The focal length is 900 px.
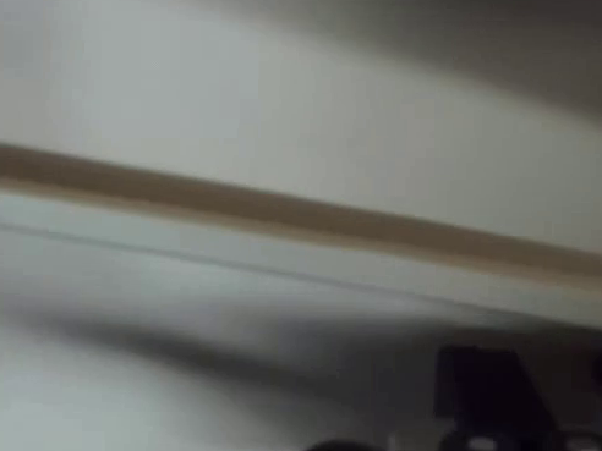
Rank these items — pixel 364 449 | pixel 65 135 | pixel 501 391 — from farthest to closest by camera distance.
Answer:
1. pixel 65 135
2. pixel 501 391
3. pixel 364 449

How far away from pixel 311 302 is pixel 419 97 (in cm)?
4.4

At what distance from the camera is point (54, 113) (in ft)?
0.548

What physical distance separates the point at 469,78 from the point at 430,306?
0.145ft

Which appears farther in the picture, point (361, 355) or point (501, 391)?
point (361, 355)

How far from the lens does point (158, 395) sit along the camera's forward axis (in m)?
0.176

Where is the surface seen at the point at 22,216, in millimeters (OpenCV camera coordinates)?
(-47, -1, 154)

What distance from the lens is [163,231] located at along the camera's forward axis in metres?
0.155

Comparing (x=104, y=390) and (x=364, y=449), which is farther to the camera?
(x=104, y=390)

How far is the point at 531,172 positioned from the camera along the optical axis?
0.176 meters

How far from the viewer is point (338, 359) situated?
0.585ft

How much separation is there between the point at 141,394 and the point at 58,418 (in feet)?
0.056

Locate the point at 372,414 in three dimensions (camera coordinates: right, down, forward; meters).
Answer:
(0.015, 0.039, 0.181)

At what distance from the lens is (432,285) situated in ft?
0.524

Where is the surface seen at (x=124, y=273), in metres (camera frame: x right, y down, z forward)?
(-0.034, 0.009, 0.172)

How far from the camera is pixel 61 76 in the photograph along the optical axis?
0.166m

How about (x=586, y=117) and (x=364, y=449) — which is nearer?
(x=364, y=449)

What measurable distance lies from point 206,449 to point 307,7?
8.8 centimetres

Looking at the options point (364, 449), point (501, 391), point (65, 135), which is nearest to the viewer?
point (364, 449)

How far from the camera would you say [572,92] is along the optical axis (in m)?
0.174

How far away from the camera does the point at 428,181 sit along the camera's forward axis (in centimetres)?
17.4

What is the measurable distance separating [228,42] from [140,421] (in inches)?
2.96

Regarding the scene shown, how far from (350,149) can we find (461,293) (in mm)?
35
